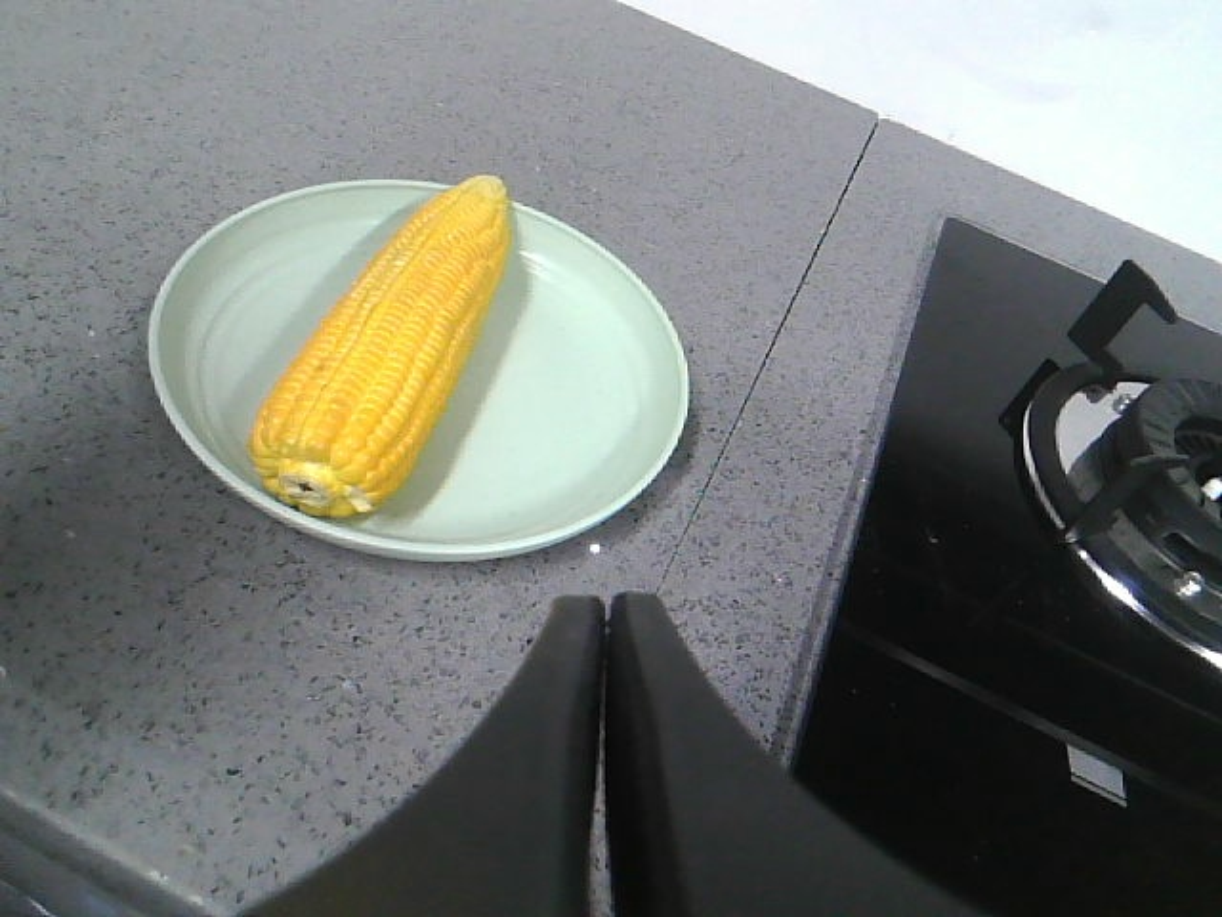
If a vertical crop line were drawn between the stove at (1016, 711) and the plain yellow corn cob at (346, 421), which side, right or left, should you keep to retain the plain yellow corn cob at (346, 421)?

Left

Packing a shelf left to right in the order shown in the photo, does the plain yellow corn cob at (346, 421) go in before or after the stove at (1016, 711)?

Before

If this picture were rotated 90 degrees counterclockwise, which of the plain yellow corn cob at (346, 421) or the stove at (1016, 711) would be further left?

The plain yellow corn cob

